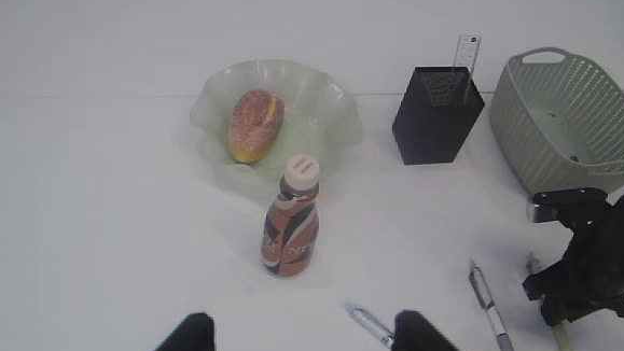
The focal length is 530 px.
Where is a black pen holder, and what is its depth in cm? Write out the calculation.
Pixel: (442, 103)
Opposite edges: (420, 162), (456, 68)
Size in the image = √((456 - 420)² + (162 - 68)²) = 101 px
Actual size ≈ 12.7 cm
Distance from the camera = focal length × actual size / size in the image = 530 × 12.7 / 101 = 66.6 cm
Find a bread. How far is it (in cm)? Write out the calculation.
Pixel: (258, 112)
Opposite edges: (239, 162), (267, 92)
Size in the image = √((267 - 239)² + (162 - 92)²) = 75 px
Actual size ≈ 9.8 cm
Distance from the camera = focal length × actual size / size in the image = 530 × 9.8 / 75 = 69.3 cm
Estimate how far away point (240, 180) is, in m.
0.661
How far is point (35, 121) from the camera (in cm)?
69.0
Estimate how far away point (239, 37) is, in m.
0.834
